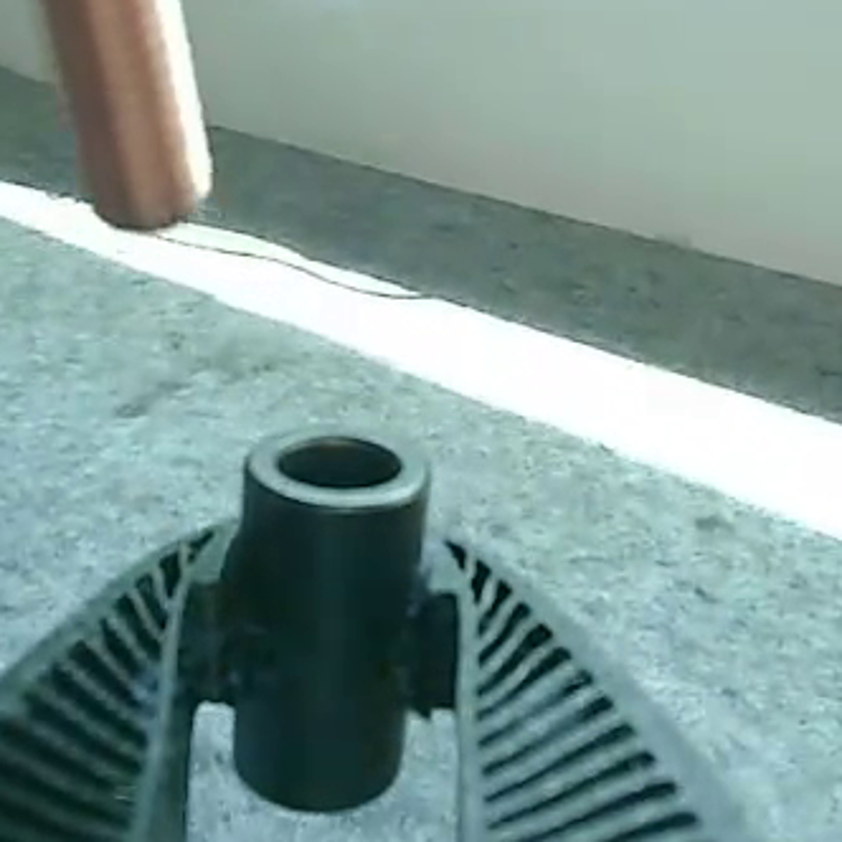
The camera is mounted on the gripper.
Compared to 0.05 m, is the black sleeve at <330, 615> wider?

no

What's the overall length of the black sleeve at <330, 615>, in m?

approximately 0.040 m

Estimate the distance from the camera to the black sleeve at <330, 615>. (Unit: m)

approximately 0.112 m

